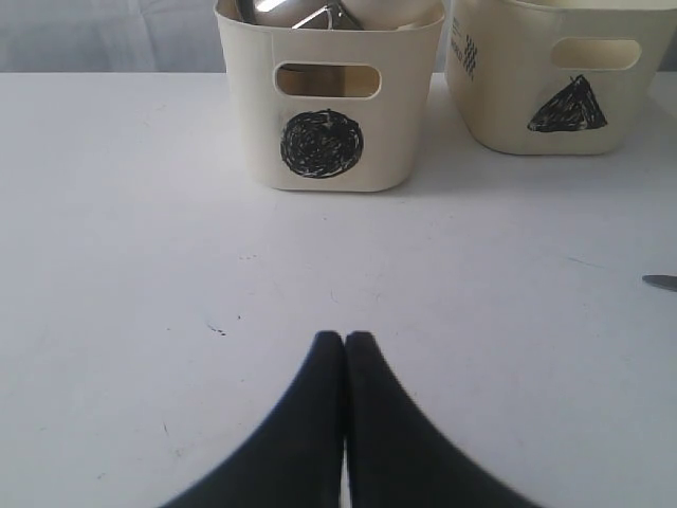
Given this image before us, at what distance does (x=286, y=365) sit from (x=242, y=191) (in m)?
0.200

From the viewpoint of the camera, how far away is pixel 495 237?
414 mm

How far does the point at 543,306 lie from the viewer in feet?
1.156

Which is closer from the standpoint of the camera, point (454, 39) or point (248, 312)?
point (248, 312)

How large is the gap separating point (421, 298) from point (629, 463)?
0.145 m

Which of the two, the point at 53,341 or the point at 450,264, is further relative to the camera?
the point at 450,264

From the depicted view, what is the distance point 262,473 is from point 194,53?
747 mm

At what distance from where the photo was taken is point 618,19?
40.4cm

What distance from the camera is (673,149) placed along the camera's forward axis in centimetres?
54.3

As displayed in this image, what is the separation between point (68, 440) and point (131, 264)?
0.140 metres

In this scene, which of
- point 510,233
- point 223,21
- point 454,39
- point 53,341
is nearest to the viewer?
point 53,341

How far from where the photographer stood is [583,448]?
0.881ft

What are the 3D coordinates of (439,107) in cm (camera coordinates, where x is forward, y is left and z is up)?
(62.0, -12.2, 14.6)

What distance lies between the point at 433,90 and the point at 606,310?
39.4cm

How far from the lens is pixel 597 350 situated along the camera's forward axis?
1.056 ft

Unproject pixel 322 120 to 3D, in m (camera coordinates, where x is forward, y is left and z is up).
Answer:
(0.396, 0.011, 0.084)

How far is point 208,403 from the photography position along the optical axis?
0.928 ft

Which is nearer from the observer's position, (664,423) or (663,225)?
(664,423)

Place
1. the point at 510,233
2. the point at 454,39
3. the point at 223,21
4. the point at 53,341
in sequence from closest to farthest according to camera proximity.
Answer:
the point at 53,341, the point at 223,21, the point at 510,233, the point at 454,39

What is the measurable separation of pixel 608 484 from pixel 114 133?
51.3cm

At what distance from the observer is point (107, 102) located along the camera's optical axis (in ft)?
1.986

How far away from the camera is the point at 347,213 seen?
43.6 centimetres

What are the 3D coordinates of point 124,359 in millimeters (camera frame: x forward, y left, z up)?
(306, 124, -75)
